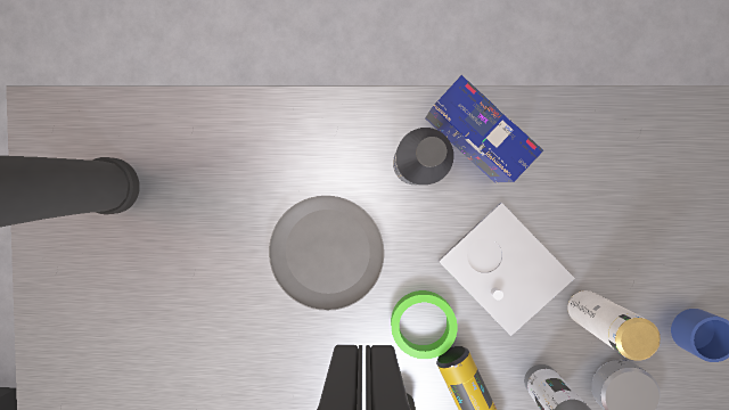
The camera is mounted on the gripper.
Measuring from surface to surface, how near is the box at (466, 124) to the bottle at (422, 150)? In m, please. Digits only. 0.027
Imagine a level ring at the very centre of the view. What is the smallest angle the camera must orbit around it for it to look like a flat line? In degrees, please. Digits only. 86
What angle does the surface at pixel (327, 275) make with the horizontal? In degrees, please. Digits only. 0
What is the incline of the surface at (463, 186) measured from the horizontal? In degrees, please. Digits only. 0
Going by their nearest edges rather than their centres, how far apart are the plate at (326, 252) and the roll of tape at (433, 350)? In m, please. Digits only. 0.047
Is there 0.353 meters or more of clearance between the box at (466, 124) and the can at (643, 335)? No
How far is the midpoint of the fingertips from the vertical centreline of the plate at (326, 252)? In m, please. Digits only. 0.095
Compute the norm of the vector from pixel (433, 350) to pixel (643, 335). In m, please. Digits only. 0.270
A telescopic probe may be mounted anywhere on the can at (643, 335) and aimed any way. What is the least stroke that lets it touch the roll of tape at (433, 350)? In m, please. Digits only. 0.173
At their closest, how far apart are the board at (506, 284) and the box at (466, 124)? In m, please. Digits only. 0.031
